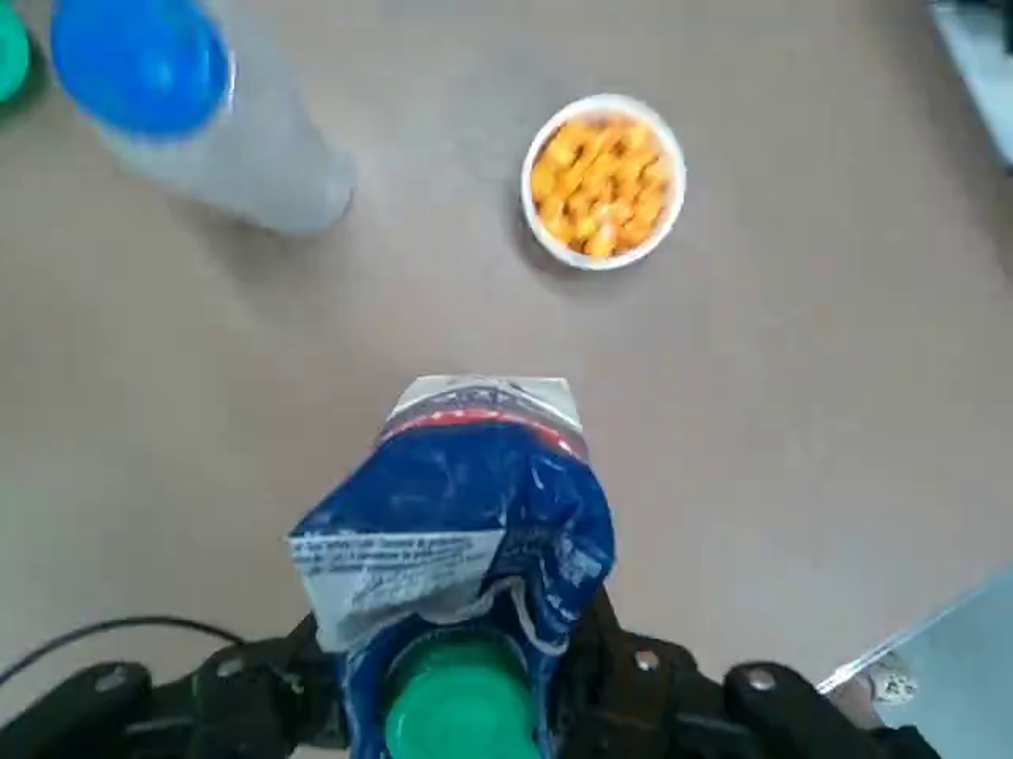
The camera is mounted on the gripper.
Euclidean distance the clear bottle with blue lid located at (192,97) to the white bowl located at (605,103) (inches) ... 11.1
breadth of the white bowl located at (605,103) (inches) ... 4.8
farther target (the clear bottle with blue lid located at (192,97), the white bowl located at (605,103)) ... white bowl
